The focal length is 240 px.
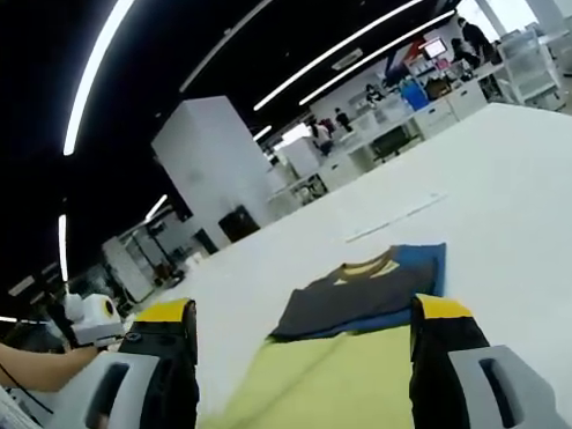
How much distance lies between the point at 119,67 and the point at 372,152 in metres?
3.488

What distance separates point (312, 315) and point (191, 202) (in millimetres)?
3451

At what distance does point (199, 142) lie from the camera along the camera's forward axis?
10.029 ft

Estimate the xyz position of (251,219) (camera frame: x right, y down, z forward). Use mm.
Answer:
(-447, 62, 3139)

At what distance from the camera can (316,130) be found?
4.655 m

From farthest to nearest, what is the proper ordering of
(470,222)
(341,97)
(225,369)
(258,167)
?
(341,97) > (258,167) > (225,369) > (470,222)

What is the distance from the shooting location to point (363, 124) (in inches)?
89.69

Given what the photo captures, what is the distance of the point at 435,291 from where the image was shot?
28.0 cm

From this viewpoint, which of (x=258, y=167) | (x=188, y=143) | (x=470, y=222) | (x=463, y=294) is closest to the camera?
(x=463, y=294)

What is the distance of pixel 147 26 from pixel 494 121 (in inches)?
111.14

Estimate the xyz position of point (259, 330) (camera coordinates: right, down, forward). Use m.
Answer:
(-0.061, 0.257, 0.500)

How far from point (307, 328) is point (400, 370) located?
198mm

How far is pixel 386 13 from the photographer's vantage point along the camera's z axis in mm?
3434

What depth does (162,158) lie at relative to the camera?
11.278 ft

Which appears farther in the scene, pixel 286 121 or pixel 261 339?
pixel 286 121

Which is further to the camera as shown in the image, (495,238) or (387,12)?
(387,12)

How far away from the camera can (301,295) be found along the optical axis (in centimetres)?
51.5

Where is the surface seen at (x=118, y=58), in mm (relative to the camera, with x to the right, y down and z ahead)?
(-1808, -1565, 1716)

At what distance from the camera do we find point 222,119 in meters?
3.417

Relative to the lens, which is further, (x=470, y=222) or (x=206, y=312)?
(x=206, y=312)

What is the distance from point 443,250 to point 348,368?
0.239 m

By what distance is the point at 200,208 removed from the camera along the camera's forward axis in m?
3.475

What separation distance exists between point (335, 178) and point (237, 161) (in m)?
1.477
